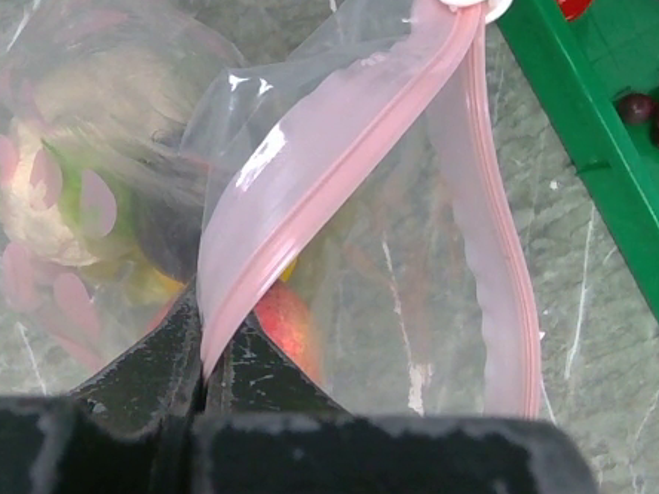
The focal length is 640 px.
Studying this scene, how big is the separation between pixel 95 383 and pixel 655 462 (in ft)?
1.462

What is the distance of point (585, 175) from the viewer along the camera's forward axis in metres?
0.416

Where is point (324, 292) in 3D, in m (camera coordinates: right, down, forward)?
(-0.004, 0.027, 0.387)

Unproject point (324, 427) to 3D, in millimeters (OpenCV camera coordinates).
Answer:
(0, 9, 34)

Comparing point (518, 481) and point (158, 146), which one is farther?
point (158, 146)

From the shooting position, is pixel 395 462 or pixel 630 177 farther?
pixel 630 177

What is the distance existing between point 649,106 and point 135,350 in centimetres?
40.0

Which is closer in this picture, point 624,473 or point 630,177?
point 630,177

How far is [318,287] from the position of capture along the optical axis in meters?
0.385

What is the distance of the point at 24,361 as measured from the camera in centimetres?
34.4

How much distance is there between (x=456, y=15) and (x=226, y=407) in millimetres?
93

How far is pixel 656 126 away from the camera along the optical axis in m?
0.417

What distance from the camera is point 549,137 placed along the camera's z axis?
42.2 centimetres

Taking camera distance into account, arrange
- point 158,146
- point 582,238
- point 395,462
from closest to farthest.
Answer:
1. point 395,462
2. point 158,146
3. point 582,238

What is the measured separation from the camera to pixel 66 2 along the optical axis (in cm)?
34.1

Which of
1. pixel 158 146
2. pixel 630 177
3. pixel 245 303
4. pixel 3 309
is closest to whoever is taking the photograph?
pixel 245 303

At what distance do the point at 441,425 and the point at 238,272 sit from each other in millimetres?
72

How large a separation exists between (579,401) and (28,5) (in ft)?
1.350

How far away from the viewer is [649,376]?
1.446ft

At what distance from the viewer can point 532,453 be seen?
35 mm

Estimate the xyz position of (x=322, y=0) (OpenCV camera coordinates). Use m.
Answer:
(-0.005, -0.150, 0.384)

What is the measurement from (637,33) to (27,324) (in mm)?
419

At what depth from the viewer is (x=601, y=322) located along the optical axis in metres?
0.432
